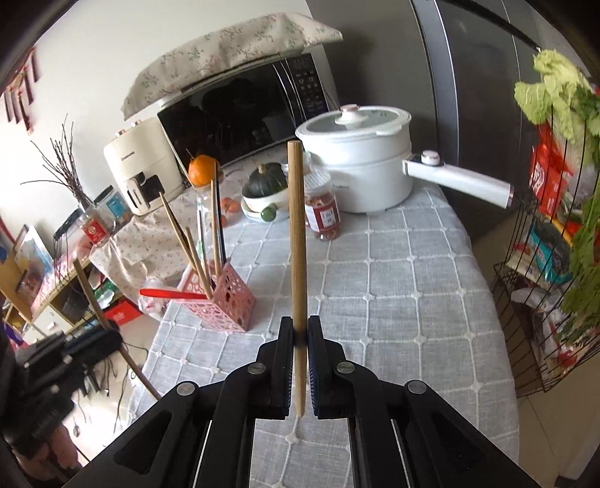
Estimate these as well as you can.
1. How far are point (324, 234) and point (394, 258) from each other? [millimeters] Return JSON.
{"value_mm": 134}
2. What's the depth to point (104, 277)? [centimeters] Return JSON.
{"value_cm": 70.1}
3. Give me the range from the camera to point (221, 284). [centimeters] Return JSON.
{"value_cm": 29.5}
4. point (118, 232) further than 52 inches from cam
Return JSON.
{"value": false}
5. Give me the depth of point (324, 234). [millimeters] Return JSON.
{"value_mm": 416}
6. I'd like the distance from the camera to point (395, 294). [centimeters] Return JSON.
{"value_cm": 30.9}
